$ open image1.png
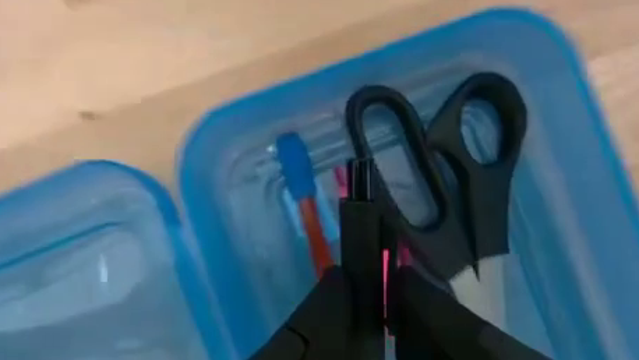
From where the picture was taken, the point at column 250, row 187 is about 0.178 metres away.
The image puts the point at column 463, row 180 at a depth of 0.165 metres.
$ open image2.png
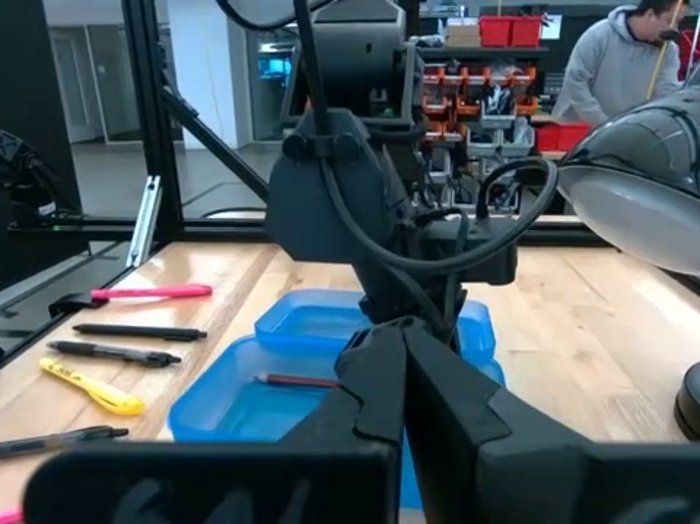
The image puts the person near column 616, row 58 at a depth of 1.785 metres.
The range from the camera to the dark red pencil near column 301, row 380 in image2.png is 0.401 metres.
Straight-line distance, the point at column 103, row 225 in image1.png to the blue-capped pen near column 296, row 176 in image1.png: 0.081 metres.
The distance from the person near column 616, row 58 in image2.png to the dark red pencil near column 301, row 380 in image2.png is 1.948 metres.
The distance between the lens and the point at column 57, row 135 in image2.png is 2.810 metres.
